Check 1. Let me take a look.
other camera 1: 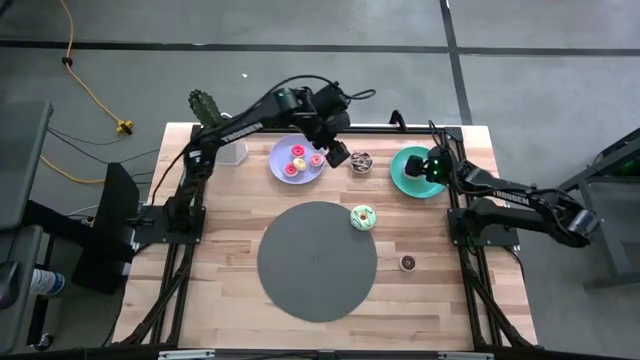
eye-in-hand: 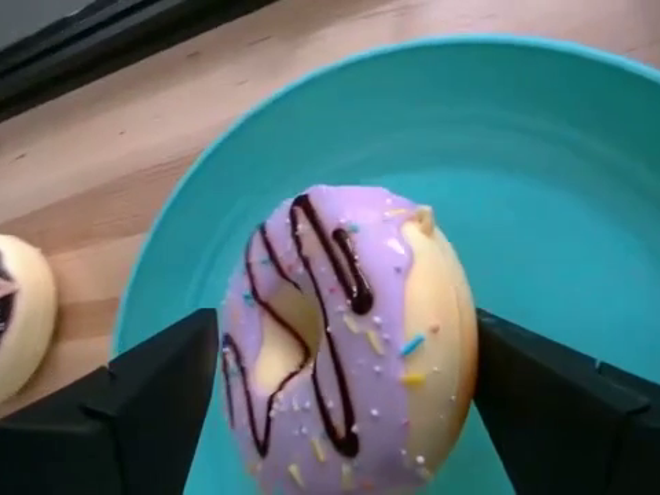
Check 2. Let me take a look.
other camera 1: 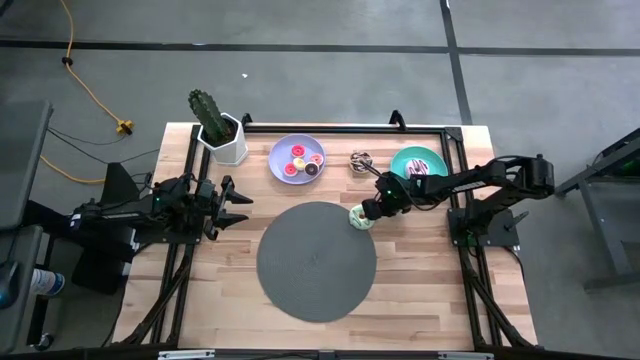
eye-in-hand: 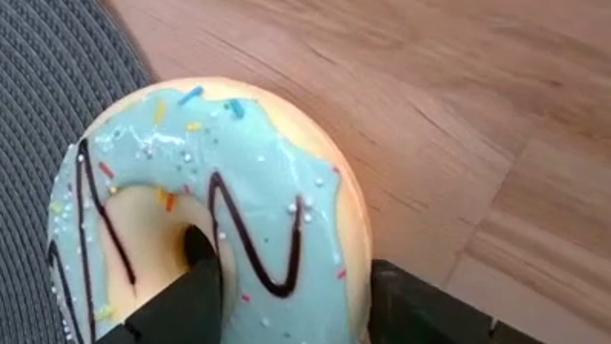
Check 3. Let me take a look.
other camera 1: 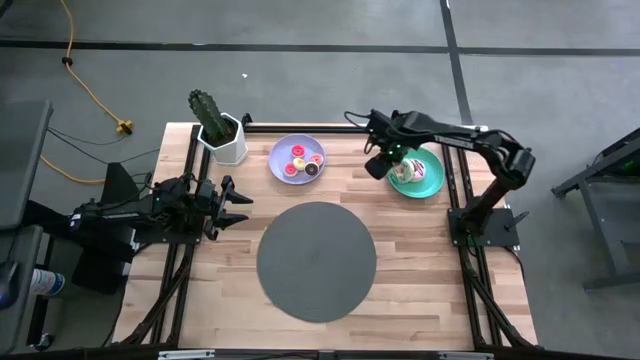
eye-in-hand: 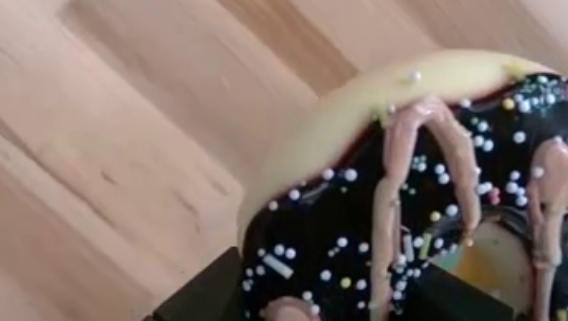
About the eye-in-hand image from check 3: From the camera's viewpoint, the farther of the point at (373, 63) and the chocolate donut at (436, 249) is the point at (373, 63).
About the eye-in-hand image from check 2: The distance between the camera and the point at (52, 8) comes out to six inches.
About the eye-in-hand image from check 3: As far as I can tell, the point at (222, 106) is eight inches from the camera.
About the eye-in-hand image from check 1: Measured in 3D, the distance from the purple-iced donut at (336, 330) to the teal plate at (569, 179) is three inches.
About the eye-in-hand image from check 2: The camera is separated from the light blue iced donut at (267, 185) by four inches.
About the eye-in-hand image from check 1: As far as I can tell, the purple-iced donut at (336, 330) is three inches from the camera.
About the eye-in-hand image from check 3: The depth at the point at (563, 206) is three inches.
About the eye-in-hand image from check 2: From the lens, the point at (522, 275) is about four inches away.
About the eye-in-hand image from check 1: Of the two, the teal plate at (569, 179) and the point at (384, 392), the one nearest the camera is the point at (384, 392).
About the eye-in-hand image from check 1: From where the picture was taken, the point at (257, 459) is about four inches away.
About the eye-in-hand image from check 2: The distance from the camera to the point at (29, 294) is seven inches.
